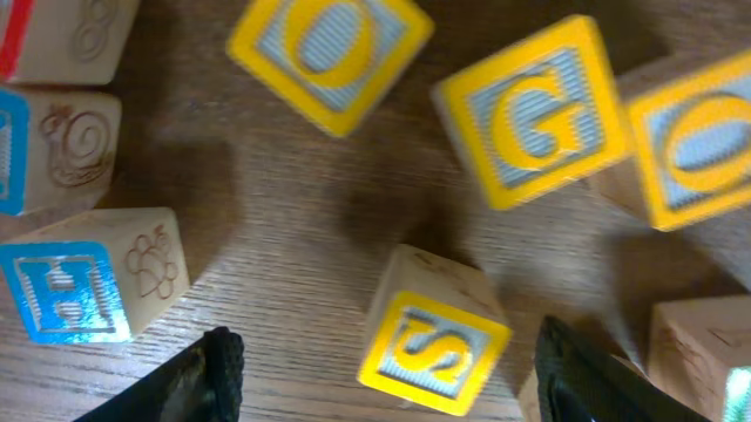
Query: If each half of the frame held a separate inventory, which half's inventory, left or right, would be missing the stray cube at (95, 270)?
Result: Right.
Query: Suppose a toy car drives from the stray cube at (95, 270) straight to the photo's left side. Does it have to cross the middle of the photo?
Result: No.
